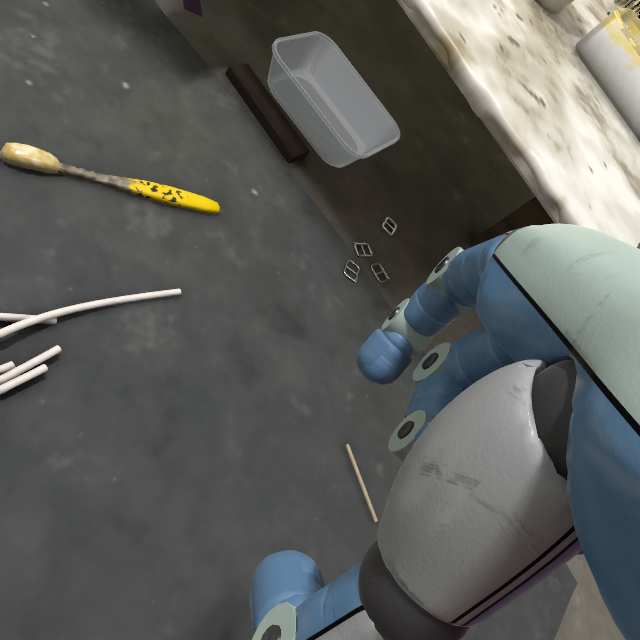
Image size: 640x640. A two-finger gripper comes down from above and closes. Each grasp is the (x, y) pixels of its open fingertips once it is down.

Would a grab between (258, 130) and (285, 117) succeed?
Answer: Yes

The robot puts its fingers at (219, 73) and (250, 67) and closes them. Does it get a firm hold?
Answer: No

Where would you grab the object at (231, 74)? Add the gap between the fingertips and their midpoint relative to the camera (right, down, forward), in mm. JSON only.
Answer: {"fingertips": [[245, 114], [280, 107]], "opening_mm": 61, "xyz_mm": [-64, -236, 660]}

